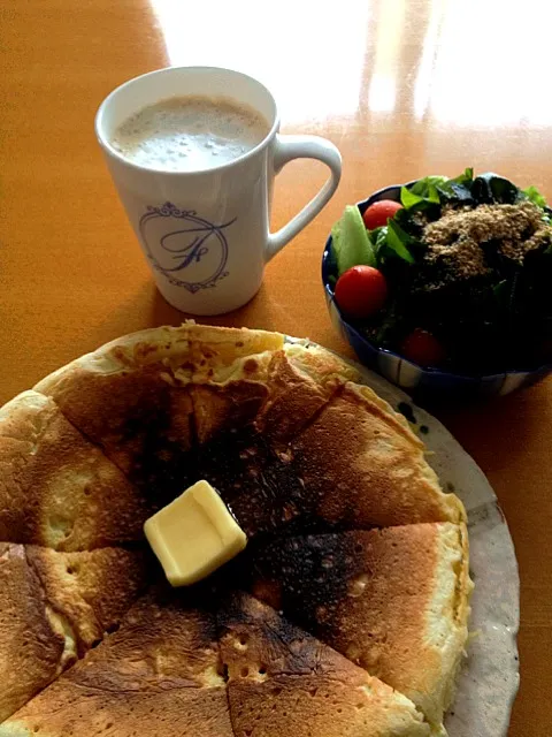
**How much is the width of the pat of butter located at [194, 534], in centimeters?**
approx. 3.5 centimeters

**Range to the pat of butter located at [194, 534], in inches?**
approx. 16.0 inches

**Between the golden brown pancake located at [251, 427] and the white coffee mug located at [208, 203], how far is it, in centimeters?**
approx. 10.2 centimeters

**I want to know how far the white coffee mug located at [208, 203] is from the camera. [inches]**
approx. 17.3 inches

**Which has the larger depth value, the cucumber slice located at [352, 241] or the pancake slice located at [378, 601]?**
the cucumber slice

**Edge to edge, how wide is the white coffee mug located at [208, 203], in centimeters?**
approx. 10.1 centimeters

